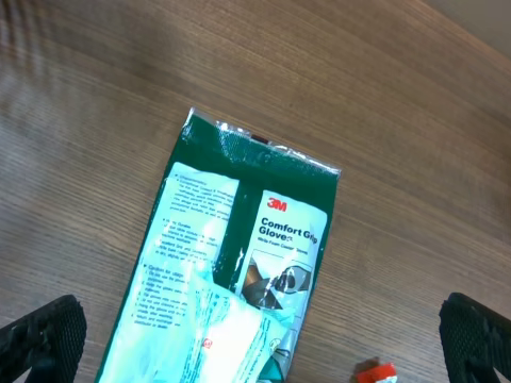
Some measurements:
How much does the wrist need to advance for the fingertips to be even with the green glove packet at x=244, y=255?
0.136 metres or so.
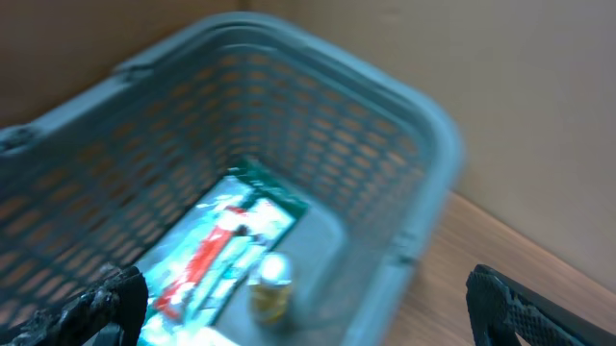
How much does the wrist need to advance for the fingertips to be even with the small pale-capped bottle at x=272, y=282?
0.171 metres or so.
